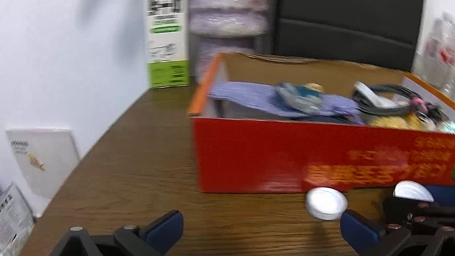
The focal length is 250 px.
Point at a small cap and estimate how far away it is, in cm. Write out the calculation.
Pixel: (324, 203)
Edge pixels: (305, 200), (346, 206)
Apparent size = √((346 - 305)² + (206 - 200)²) = 41 px
True size ≈ 3.3 cm
Distance from the camera = focal length × true size / apparent size = 250 × 3.3 / 41 = 20.1 cm
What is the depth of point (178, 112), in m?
0.333
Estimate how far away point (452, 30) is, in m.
0.395
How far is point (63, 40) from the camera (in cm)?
43.2
